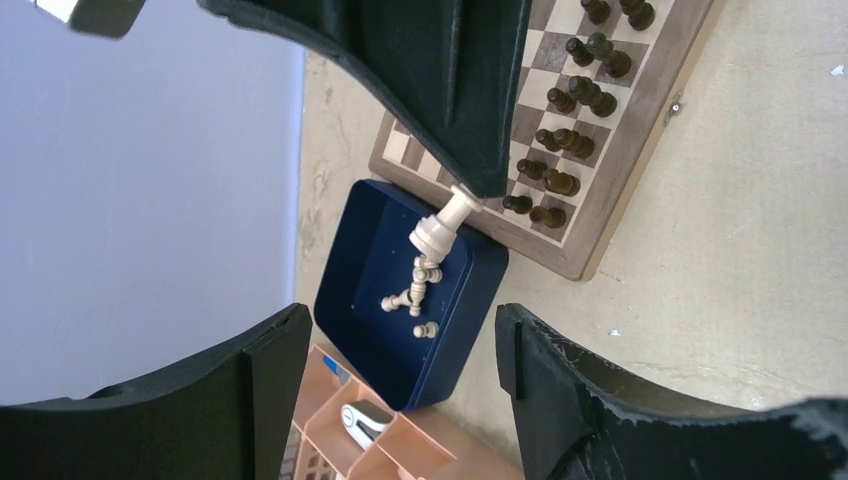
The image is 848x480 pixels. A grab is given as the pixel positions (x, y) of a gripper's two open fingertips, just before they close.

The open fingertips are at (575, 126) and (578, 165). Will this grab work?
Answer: Yes

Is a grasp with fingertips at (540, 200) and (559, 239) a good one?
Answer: Yes

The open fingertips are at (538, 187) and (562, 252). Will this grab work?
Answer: No

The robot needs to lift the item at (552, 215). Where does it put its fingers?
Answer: [[527, 222], [579, 216]]

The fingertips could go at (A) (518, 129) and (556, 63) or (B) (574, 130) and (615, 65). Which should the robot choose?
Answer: B

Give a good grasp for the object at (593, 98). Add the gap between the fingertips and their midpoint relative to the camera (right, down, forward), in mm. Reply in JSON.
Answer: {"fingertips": [[562, 84], [626, 113]], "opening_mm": 56, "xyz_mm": [114, -102, 300]}

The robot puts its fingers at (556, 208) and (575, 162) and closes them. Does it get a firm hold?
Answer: No

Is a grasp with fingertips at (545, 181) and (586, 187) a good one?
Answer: Yes

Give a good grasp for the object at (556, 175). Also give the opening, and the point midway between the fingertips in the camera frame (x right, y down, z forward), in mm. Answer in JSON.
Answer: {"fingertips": [[540, 184], [592, 191]], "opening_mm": 44, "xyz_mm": [103, -43, 329]}

